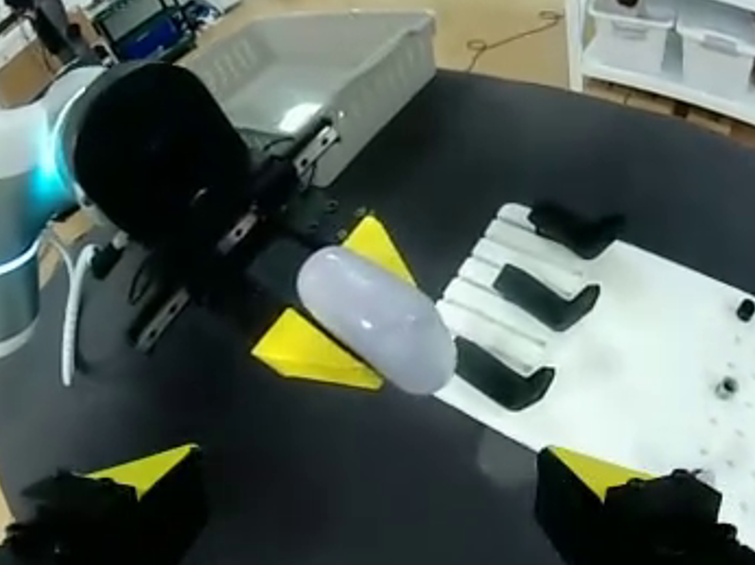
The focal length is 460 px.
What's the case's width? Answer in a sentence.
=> The width of the case is 2.5 cm.
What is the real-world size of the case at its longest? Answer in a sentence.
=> Along its longest axis, the case measures 5.5 cm.
